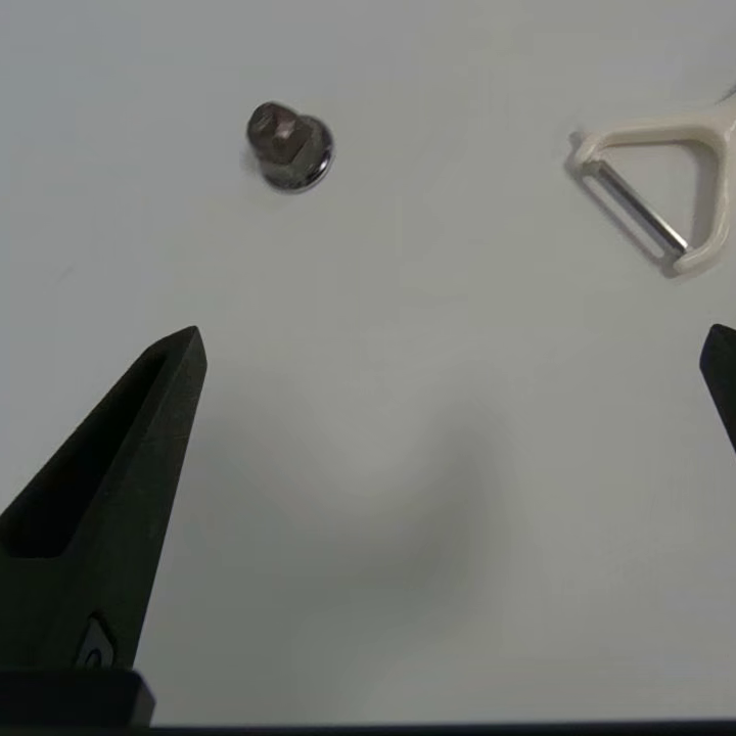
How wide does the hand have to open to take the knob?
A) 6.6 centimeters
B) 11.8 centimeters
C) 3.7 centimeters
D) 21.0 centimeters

C) 3.7 centimeters

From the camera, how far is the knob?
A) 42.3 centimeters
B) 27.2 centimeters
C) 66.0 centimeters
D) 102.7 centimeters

B) 27.2 centimeters

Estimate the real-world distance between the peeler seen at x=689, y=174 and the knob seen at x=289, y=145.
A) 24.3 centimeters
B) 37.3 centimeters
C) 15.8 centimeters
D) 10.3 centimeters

C) 15.8 centimeters

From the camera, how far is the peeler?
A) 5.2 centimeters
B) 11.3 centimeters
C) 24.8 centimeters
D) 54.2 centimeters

C) 24.8 centimeters

